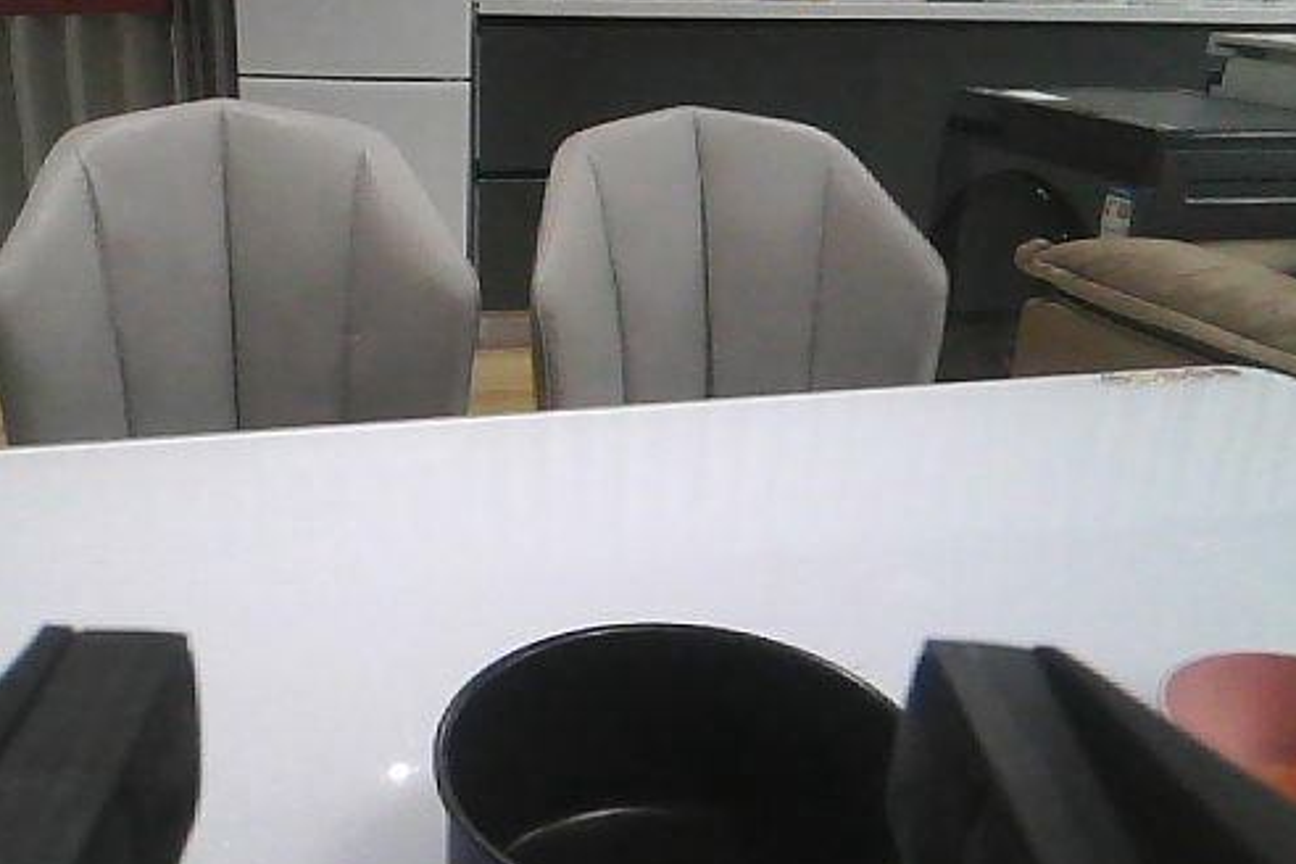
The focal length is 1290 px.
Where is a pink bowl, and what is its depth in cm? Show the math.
Location: (1263, 704)
Edges: (1272, 761), (1281, 654)
Size in the image = √((1281 − 1272)² + (761 − 654)²) = 107 px
True size ≈ 4.5 cm
Distance from the camera = focal length × true size / size in the image = 1290 × 4.5 / 107 = 54.3 cm
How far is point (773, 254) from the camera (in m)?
1.468
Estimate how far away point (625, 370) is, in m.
1.423
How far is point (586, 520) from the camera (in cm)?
81.6
